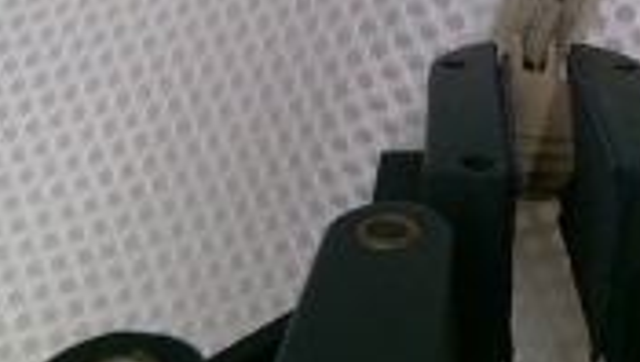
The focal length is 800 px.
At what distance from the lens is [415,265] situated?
6.6 centimetres

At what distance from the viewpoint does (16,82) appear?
0.497 feet

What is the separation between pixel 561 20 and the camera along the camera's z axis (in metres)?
0.104

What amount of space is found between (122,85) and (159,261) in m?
0.029

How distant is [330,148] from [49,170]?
4.7 cm

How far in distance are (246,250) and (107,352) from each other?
5.0cm

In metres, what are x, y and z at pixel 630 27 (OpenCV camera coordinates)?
(0.043, -0.021, 0.103)

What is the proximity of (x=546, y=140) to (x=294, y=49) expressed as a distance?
0.151 feet

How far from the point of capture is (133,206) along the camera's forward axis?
125 mm

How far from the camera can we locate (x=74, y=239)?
13.3 cm

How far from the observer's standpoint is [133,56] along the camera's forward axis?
132 millimetres

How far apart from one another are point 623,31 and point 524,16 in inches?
0.55

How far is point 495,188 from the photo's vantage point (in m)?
0.073

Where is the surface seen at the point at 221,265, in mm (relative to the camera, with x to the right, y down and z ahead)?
(-13, 11, 116)

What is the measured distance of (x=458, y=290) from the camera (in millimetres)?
78

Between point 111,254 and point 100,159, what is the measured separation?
0.014 meters

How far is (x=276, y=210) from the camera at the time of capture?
0.379ft

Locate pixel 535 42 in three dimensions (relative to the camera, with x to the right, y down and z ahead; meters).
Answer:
(0.028, -0.018, 0.101)
